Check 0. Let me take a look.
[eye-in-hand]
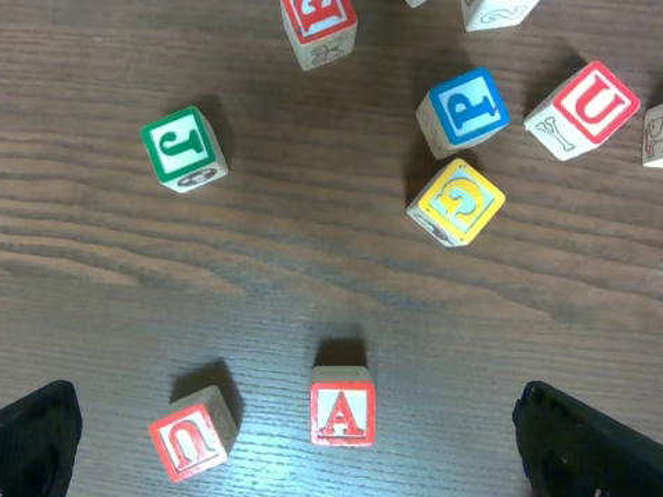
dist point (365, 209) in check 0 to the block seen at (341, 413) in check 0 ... 0.104 metres
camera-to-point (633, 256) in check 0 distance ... 0.245 metres
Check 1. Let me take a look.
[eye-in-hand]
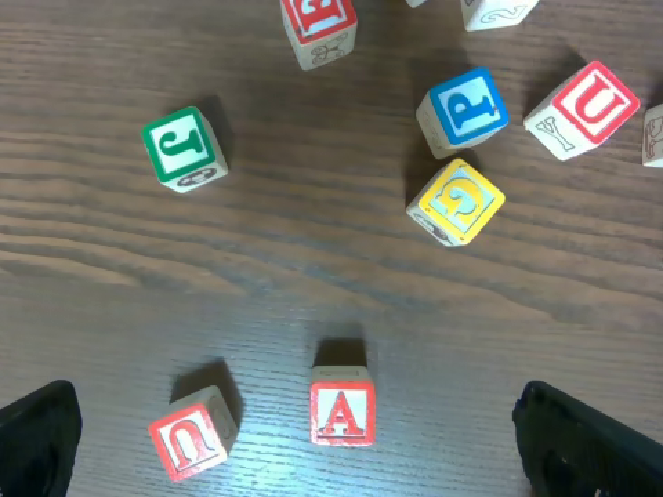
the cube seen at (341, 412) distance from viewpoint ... 0.208 metres
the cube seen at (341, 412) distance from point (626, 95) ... 0.196 metres
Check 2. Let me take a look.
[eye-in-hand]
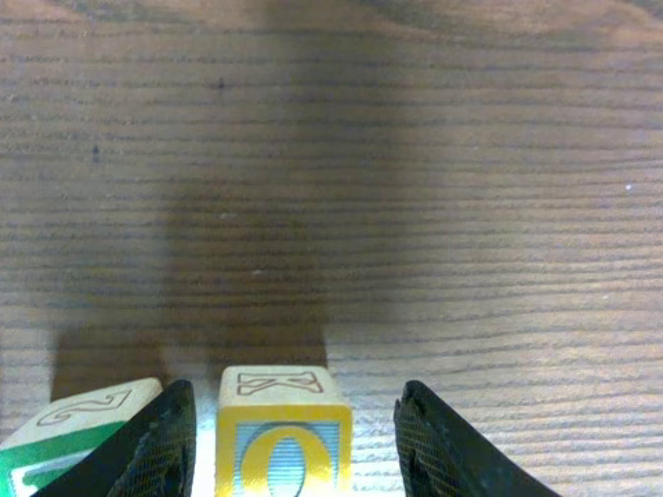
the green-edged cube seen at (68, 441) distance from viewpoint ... 0.087 metres
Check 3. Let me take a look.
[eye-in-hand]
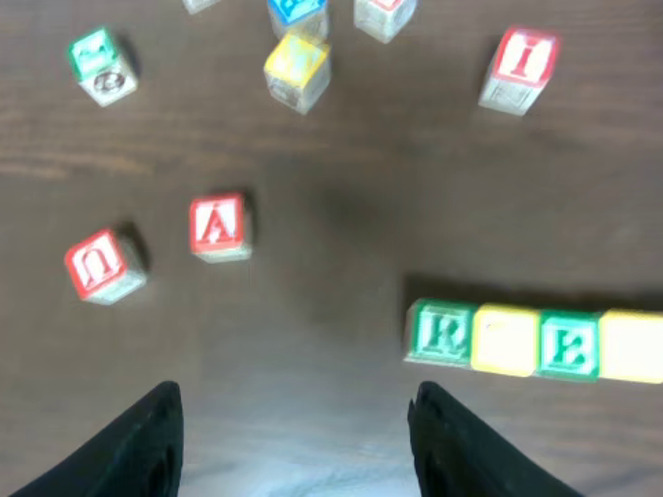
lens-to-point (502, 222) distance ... 0.277 metres
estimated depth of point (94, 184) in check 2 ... 0.114 metres
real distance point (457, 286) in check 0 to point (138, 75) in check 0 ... 0.208 metres
